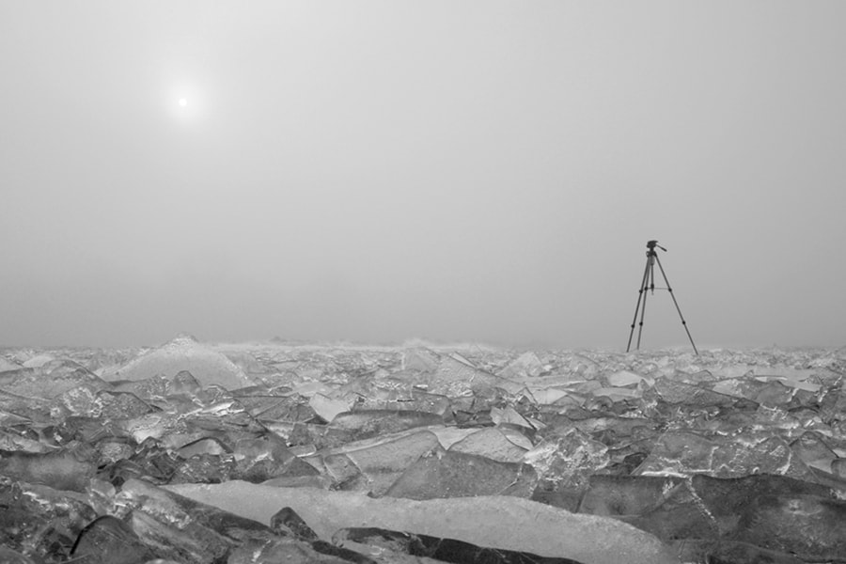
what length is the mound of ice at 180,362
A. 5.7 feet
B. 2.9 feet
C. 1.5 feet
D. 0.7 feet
B. 2.9 feet
